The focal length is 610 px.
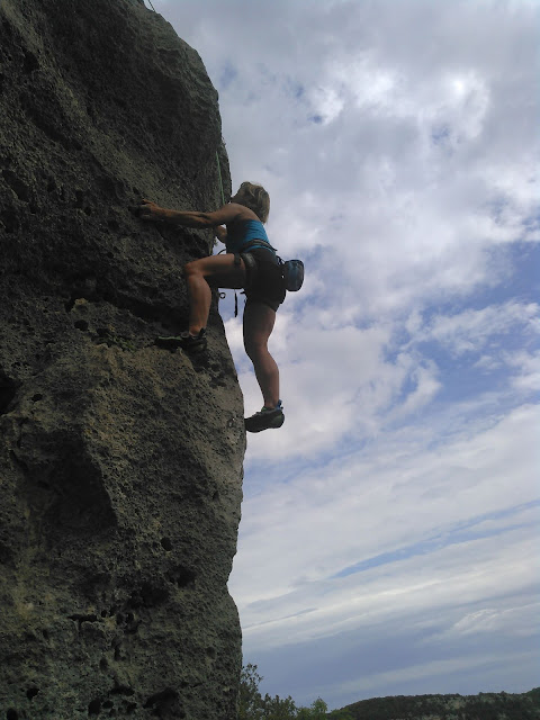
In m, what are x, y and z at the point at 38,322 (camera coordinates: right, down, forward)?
(-1.55, -0.25, 4.12)

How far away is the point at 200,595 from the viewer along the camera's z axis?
12.7 ft

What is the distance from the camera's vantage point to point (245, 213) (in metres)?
5.39

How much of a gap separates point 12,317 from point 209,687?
8.60 feet

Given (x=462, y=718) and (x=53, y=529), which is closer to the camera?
(x=53, y=529)

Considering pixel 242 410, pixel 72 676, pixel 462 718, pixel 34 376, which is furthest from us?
pixel 462 718

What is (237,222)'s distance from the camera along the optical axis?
5.36 m

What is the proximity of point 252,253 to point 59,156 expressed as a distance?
1702mm

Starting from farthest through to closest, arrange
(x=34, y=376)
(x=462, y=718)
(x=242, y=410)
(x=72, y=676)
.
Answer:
(x=462, y=718) → (x=242, y=410) → (x=34, y=376) → (x=72, y=676)

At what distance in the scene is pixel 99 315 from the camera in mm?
4359

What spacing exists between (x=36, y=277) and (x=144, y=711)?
2813mm

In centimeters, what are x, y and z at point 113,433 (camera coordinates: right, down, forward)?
(-97, 45, 379)

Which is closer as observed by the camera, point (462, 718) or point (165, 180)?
point (165, 180)

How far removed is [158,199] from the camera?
4.96 metres

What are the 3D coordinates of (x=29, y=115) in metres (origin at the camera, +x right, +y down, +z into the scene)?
(-1.67, -1.70, 4.27)

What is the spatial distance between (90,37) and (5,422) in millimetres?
3155

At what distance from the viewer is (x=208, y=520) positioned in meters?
4.07

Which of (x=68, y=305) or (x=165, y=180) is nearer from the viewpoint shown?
(x=68, y=305)

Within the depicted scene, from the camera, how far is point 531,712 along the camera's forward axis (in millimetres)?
12719

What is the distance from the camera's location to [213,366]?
4.76m

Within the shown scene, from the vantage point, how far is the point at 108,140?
15.8 ft

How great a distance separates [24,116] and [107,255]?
108 centimetres

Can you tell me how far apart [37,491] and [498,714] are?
12.5m
